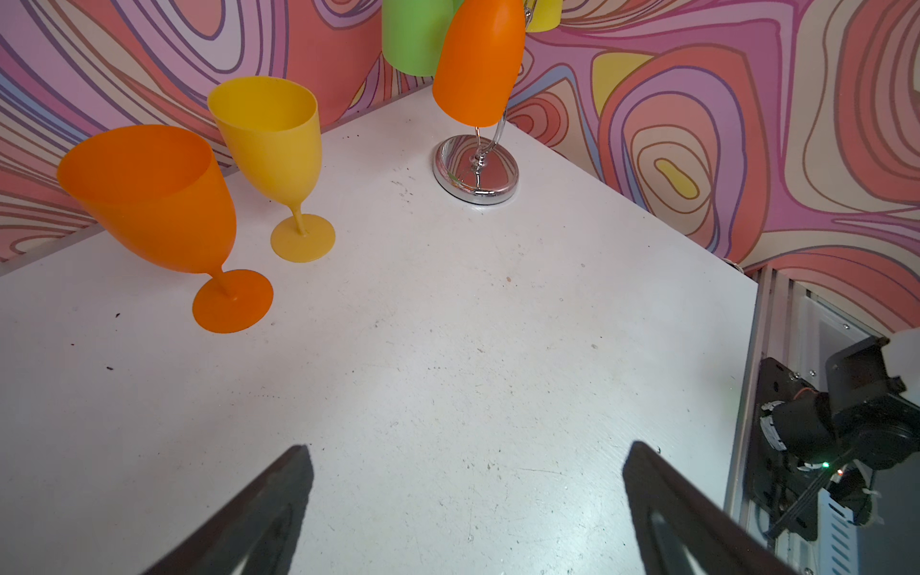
<question>How far is it, along the gripper's heading, from the fingertips to the yellow goblet located at (266, 110) (centimeters)? No need to be exact.</question>
<answer>29</answer>
<question>The gripper should point straight at the yellow goblet located at (266, 110). How far must it move in each in-plane direction (centimeters)? No need to be exact.</question>
<answer>left 19, up 9</answer>
<question>Lining up with the orange goblet located at (142, 174) — what's the left/right and up/down move for the gripper (centimeters)? No need to be exact.</question>
<answer>left 24, up 5</answer>
<question>Let me know the depth of the orange goblet located at (142, 174). (Unit: centimeters) No need to be exact.</question>
<answer>25</answer>
